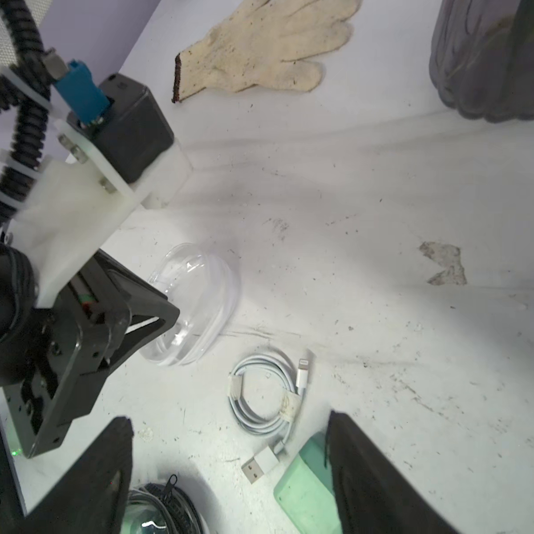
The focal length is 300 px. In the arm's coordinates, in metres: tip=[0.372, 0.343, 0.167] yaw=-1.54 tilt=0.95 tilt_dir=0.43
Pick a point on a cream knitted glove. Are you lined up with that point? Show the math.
Cream knitted glove: pixel (270, 46)
Going straight down, the gripper lands at: (324, 410)
Offset right in the picture ~ -0.015 m
Offset up in the picture ~ 0.337 m
Picture right, in the arm's axes = (cos(yaw), sin(yaw)) = (cos(-1.54), sin(-1.54)) = (0.031, -1.000)
Picture up, in the arm's axes = (-sin(yaw), cos(yaw)) = (1.000, 0.031)
Move = offset right * picture right + offset up * picture up = -0.015 * (0.031, -1.000) + 0.337 * (1.000, 0.031) = (0.337, 0.025) m
Target = tip + move = (0.372, 0.343) + (0.337, 0.025) = (0.709, 0.368) m
Length of the move = sqrt(0.337**2 + 0.025**2) = 0.338 m
Lined up (within 0.02 m)? 0.338 >= 0.02, so no
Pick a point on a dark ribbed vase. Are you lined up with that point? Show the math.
Dark ribbed vase: pixel (525, 55)
Going straight down, the gripper lands at: (324, 410)
Offset right in the picture ~ 0.144 m
Offset up in the picture ~ 0.178 m
Picture right, in the arm's axes = (cos(yaw), sin(yaw)) = (cos(-1.54), sin(-1.54)) = (0.031, -1.000)
Picture up, in the arm's axes = (-sin(yaw), cos(yaw)) = (1.000, 0.031)
Move = offset right * picture right + offset up * picture up = 0.144 * (0.031, -1.000) + 0.178 * (1.000, 0.031) = (0.182, -0.138) m
Target = tip + move = (0.372, 0.343) + (0.182, -0.138) = (0.554, 0.205) m
Length of the move = sqrt(0.182**2 + (-0.138)**2) = 0.228 m
Lined up (within 0.02 m)? 0.228 >= 0.02, so no
